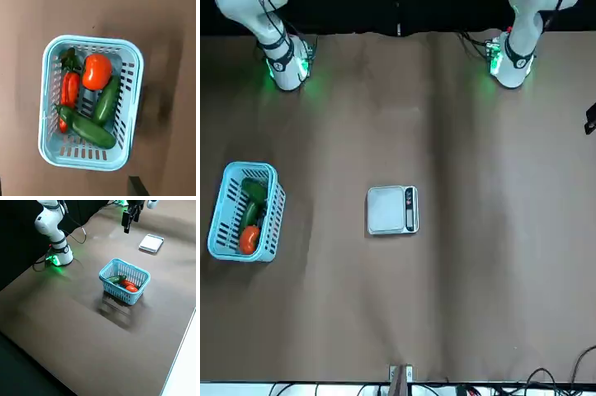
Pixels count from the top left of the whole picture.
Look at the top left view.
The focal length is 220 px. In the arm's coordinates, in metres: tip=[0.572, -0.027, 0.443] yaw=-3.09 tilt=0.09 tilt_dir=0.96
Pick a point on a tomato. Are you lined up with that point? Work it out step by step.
Tomato: pixel (96, 71)
Spot straight below the gripper: (83, 93)
Gap right in the picture ~ 0.032 m
Gap up in the picture ~ 0.061 m
Picture right, in the arm's axes = (cos(yaw), sin(yaw)) = (cos(-3.09), sin(-3.09)) = (-0.999, -0.052)
Picture up, in the arm's axes = (-sin(yaw), cos(yaw)) = (0.052, -0.999)
Move = gap right * picture right + gap up * picture up = 0.032 * (-0.999, -0.052) + 0.061 * (0.052, -0.999) = (-0.029, -0.063) m
Target = tip + move = (0.572, -0.027) + (-0.029, -0.063) = (0.543, -0.090) m
Length of the move = sqrt((-0.029)**2 + (-0.063)**2) = 0.069 m
Lined up (within 0.02 m)? 0.069 >= 0.02, so no
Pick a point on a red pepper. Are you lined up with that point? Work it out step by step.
Red pepper: pixel (69, 91)
Spot straight below the gripper: (83, 93)
Gap right in the picture ~ -0.036 m
Gap up in the picture ~ 0.010 m
Picture right, in the arm's axes = (cos(yaw), sin(yaw)) = (cos(-3.09), sin(-3.09)) = (-0.999, -0.052)
Picture up, in the arm's axes = (-sin(yaw), cos(yaw)) = (0.052, -0.999)
Move = gap right * picture right + gap up * picture up = -0.036 * (-0.999, -0.052) + 0.010 * (0.052, -0.999) = (0.036, -0.008) m
Target = tip + move = (0.572, -0.027) + (0.036, -0.008) = (0.608, -0.035) m
Length of the move = sqrt(0.036**2 + (-0.008)**2) = 0.037 m
Lined up (within 0.02 m)? 0.037 >= 0.02, so no
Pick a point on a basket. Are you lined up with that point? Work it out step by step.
Basket: pixel (48, 140)
Spot straight below the gripper: (83, 93)
Gap right in the picture ~ -0.078 m
Gap up in the picture ~ -0.095 m
Picture right, in the arm's axes = (cos(yaw), sin(yaw)) = (cos(-3.09), sin(-3.09)) = (-0.999, -0.052)
Picture up, in the arm's axes = (-sin(yaw), cos(yaw)) = (0.052, -0.999)
Move = gap right * picture right + gap up * picture up = -0.078 * (-0.999, -0.052) + (-0.095) * (0.052, -0.999) = (0.073, 0.099) m
Target = tip + move = (0.572, -0.027) + (0.073, 0.099) = (0.645, 0.072) m
Length of the move = sqrt(0.073**2 + 0.099**2) = 0.123 m
Lined up (within 0.02 m)? 0.123 >= 0.02, so no
